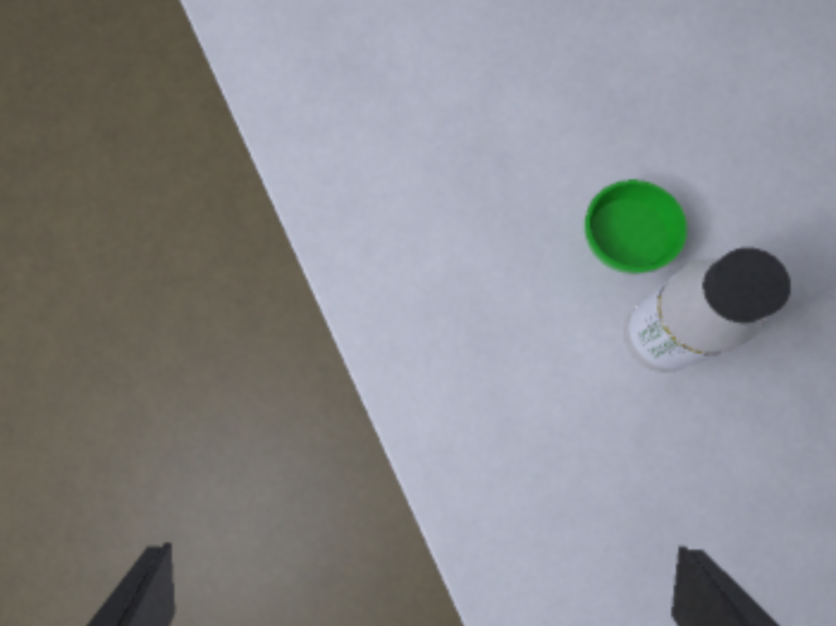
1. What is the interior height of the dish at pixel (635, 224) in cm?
approx. 1.6 centimetres
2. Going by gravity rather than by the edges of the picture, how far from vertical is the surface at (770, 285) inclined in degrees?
approx. 90 degrees
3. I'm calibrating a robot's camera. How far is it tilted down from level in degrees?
approx. 77 degrees
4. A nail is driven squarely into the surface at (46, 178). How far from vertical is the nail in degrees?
approx. 0 degrees
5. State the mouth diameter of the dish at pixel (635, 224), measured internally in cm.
approx. 5.3 centimetres
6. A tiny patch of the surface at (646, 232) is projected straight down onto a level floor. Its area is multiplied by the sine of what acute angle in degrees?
approx. 90 degrees
